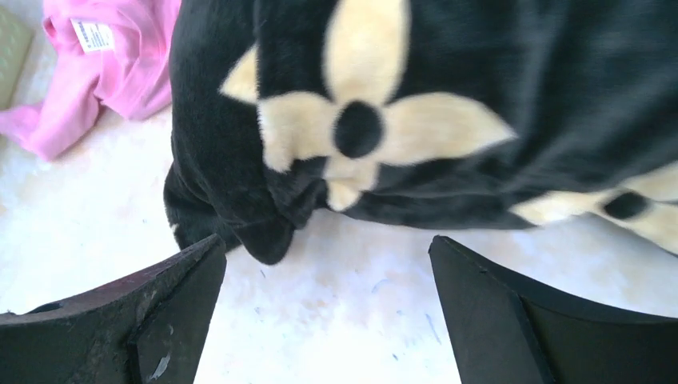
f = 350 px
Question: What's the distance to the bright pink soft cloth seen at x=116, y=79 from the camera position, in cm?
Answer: 33.0 centimeters

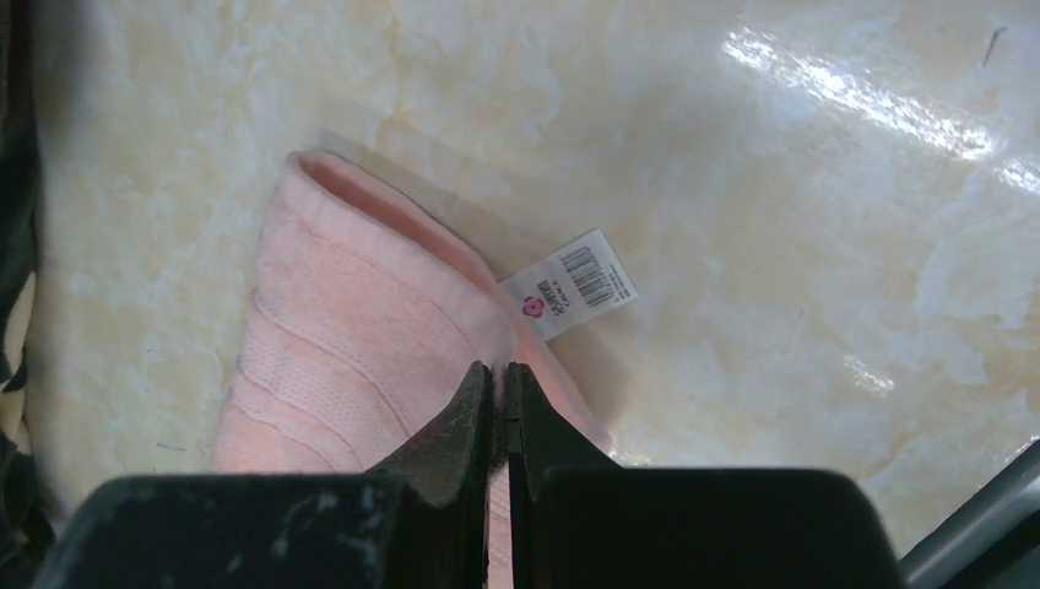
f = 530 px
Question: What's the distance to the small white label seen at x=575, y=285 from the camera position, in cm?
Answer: 20.6 centimeters

